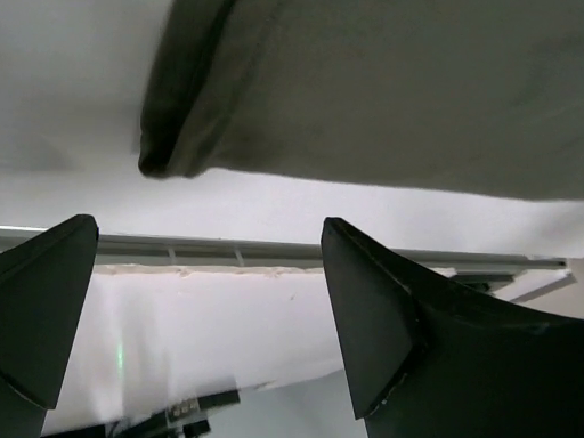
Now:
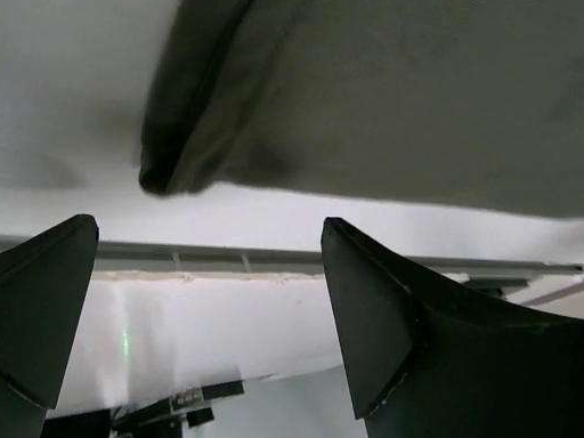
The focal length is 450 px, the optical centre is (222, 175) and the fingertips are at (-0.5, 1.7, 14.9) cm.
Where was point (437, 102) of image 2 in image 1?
[413, 85]
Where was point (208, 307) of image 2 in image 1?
[203, 304]
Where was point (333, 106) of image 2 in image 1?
[317, 90]
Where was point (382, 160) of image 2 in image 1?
[365, 143]
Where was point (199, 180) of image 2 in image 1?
[196, 162]
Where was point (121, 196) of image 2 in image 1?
[121, 183]
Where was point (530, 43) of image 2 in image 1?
[494, 28]
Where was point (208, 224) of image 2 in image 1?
[203, 213]
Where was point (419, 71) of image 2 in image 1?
[394, 55]
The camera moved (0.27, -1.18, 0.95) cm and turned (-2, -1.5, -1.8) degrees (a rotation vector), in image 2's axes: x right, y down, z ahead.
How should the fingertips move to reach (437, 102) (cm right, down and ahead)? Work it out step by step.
In image 1: (413, 85)
Lens distortion: small
With the camera's turn undone = (413, 85) rotated by (2, 1.5, 1.8) degrees = (432, 74)
Disparity in y = 74 - 102 = -28 px
Pixels from centre = 74 - 175 = -101 px
Depth = (focal length · move down - pixels from centre · move ahead) / disparity = (450 · (-1.18) - (-101) · 0.95) / (-28) = (-531 - (-95.95)) / (-28) = -435.05 / (-28) = 15.5 cm
Right of the camera = (x - centre x) · depth / focal length = (437 - 222) · 15.5 / 450 = 7.4 cm
Down from the camera = (y - centre y) · depth / focal length = (102 - 175) · 15.5 / 450 = -2.5 cm
From the fingertips = (right, down, depth) - fingertips = (7.4, -2.5, 15.5) - (-0.5, 1.7, 14.9) = (7.9, -4.2, 0.6) cm
Is that point where the fingertips would close? no
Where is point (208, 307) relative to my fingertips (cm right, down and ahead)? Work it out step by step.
In image 1: (203, 304)
Lens distortion: small
With the camera's turn undone = (203, 304) rotated by (2, 1.5, 1.8) degrees = (211, 287)
Disparity in y = 287 - 307 = -20 px
Pixels from centre = 287 - 175 = 112 px
Depth = (focal length · move down - pixels from centre · move ahead) / disparity = (450 · (-1.18) - 112 · 0.95) / (-20) = (-531 - 106.4) / (-20) = -637.4 / (-20) = 31.9 cm
Right of the camera = (x - centre x) · depth / focal length = (208 - 222) · 31.9 / 450 = -1.0 cm
Down from the camera = (y - centre y) · depth / focal length = (307 - 175) · 31.9 / 450 = 9.4 cm
From the fingertips = (right, down, depth) - fingertips = (-1.0, 9.4, 31.9) - (-0.5, 1.7, 14.9) = (-0.5, 7.7, 17.0) cm
Is that point where the fingertips would close? no
